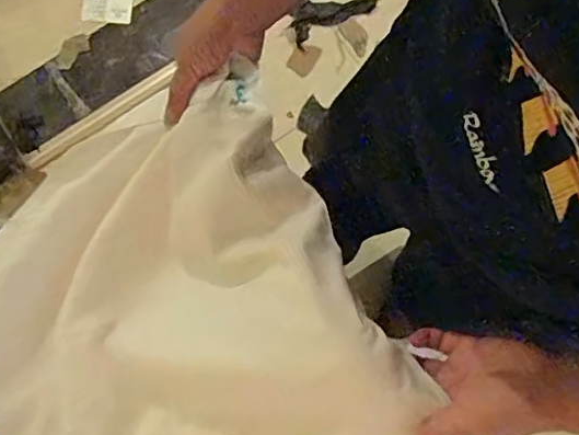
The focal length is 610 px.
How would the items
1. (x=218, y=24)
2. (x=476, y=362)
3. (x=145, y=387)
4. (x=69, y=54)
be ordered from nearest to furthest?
1. (x=476, y=362)
2. (x=218, y=24)
3. (x=145, y=387)
4. (x=69, y=54)

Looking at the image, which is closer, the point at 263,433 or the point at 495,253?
the point at 495,253

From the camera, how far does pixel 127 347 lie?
654 millimetres

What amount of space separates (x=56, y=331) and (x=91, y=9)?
94.5cm

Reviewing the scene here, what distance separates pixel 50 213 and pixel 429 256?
1.352 ft

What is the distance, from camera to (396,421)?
0.499m

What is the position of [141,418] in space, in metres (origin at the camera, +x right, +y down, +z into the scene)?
(-0.157, 0.212, 0.658)

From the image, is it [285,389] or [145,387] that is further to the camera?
[145,387]

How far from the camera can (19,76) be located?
53.57 inches

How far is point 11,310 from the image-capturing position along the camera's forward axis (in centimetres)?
69.6

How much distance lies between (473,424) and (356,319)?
117mm

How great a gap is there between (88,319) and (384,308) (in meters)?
0.331

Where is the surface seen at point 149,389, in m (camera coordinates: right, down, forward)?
(-0.147, 0.180, 0.649)

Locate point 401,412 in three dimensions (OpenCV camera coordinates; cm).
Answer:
(8.9, 15.5, 49.8)

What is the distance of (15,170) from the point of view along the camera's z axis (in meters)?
1.320

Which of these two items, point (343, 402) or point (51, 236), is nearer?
point (343, 402)

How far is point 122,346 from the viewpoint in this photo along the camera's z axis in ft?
2.157

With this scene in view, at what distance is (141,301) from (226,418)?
0.470 feet

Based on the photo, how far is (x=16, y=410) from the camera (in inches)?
27.73

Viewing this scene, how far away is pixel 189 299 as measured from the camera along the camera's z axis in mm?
605

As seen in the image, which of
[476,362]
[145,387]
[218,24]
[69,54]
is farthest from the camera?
[69,54]

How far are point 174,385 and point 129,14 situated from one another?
40.14 inches

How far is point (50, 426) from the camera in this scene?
0.697 metres
